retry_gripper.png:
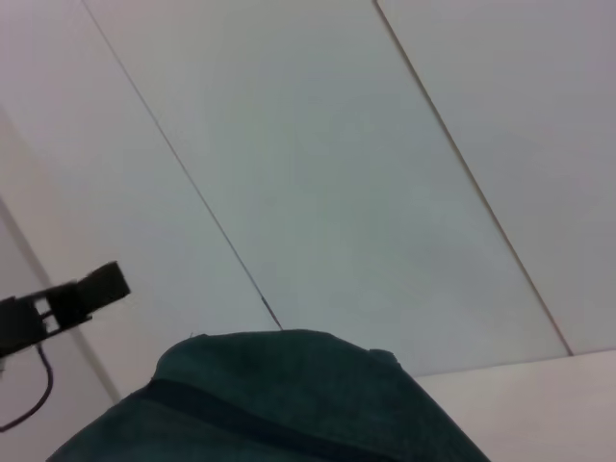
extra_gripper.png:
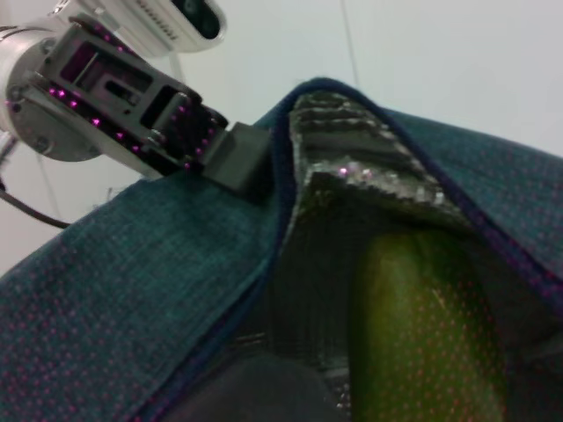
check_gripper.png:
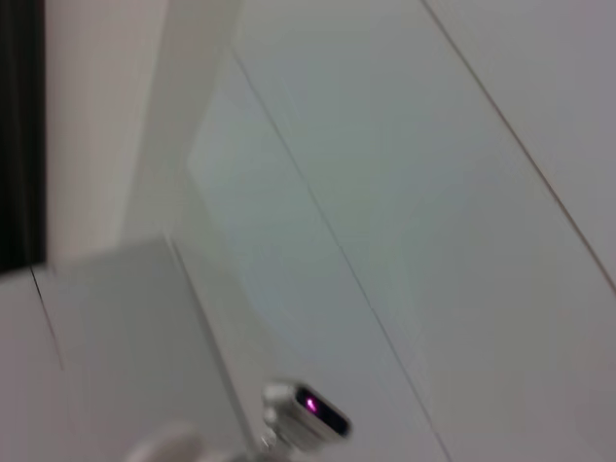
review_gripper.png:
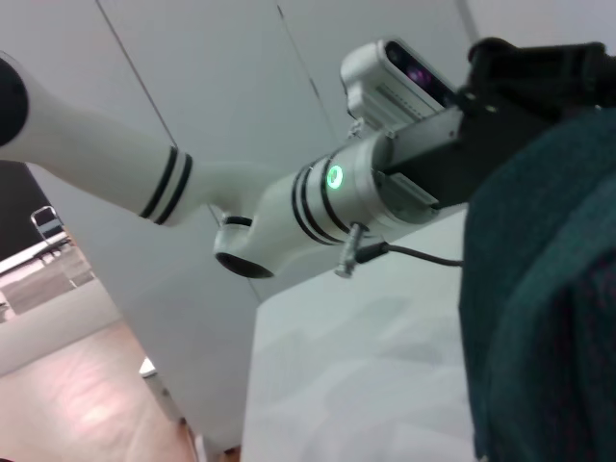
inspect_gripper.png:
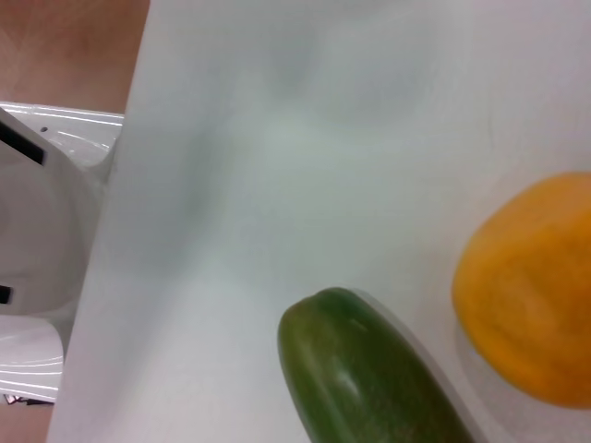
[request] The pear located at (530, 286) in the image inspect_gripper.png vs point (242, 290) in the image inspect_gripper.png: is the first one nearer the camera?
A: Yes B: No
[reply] A
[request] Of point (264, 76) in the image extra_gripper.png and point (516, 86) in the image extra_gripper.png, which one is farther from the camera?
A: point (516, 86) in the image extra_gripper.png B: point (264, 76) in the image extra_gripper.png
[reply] B
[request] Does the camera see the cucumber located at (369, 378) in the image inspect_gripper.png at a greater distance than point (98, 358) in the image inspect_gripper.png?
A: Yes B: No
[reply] B
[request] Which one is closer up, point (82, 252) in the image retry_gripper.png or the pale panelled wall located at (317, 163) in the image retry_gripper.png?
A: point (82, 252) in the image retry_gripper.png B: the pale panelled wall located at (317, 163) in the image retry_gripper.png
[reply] B
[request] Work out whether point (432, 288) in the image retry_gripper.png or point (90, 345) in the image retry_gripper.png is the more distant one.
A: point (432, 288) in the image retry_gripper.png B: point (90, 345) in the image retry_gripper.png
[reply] B
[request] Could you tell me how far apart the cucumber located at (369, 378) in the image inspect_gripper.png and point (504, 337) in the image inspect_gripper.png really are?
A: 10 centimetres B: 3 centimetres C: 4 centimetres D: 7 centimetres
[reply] C
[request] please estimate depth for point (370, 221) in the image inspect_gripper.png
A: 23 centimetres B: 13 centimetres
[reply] A
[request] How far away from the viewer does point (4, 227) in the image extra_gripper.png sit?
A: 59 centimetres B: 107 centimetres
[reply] B
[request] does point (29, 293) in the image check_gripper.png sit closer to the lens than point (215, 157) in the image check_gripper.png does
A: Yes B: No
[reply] B
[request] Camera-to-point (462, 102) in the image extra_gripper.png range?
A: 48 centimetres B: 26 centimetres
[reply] A
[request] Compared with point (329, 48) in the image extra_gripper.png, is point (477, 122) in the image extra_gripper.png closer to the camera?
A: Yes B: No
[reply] A
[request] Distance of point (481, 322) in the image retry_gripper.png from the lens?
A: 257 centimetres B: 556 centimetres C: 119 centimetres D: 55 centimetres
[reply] D
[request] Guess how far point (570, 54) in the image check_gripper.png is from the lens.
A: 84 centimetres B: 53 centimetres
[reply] B
